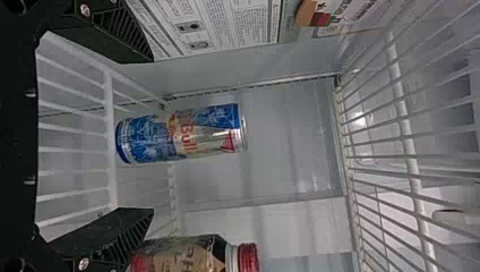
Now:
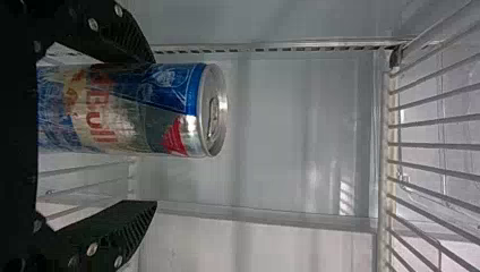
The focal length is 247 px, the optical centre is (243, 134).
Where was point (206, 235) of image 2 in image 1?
[232, 219]
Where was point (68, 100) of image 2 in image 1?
[171, 130]
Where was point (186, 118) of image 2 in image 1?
[234, 131]
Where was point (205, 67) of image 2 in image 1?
[237, 105]
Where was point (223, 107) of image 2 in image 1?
[244, 123]
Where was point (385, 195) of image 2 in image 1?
[347, 168]
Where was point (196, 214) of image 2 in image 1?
[222, 207]
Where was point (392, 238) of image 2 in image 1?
[356, 195]
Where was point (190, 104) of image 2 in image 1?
[237, 124]
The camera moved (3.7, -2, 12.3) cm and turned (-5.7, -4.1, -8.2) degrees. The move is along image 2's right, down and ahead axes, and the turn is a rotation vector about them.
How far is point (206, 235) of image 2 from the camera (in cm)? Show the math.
In image 1: (232, 219)
Lens distortion: small
Without the rotation = (232, 219) rotated by (5.7, 4.1, 8.2) degrees = (240, 191)
Shift in y = 191 − 235 = -44 px
Pixels from centre = 191 − 134 = 57 px
Depth = (focal length × move down − pixels from centre × move ahead) ÷ shift = (247 × (-2) − 57 × 12.3) ÷ (-44) = (-494 − 701.1) ÷ (-44) = -1195.1 ÷ (-44) = 27.2 cm
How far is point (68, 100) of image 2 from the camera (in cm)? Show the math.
In image 1: (171, 130)
Lens distortion: small
Without the rotation = (171, 130) rotated by (5.7, 4.1, 8.2) degrees = (192, 97)
Shift in x = 192 − 68 = 124 px
Pixels from centre = 192 − 243 = -51 px
Depth = (focal length × move right − pixels from centre × move ahead) ÷ shift = (247 × 3.7 − (-51) × 12.3) ÷ 124 = (913.9 − (-627.3)) ÷ 124 = 1541.2 ÷ 124 = 12.4 cm
